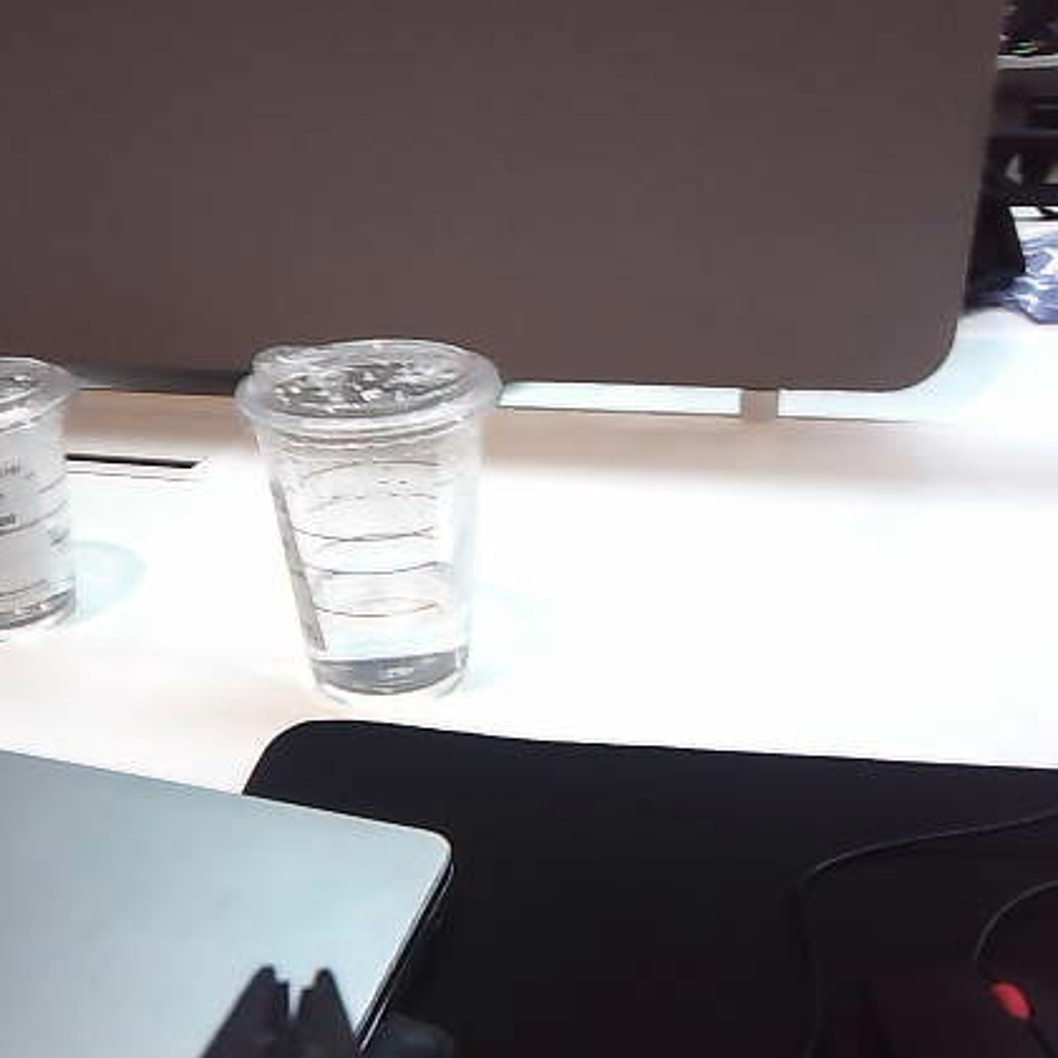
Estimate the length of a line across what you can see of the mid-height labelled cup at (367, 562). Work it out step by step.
True size ≈ 13.2 cm
Edges: (367, 341), (367, 693)
Size in pixels = 693 - 341 = 352 px
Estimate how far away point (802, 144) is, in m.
0.603
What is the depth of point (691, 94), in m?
0.606
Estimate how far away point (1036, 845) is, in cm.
34.3
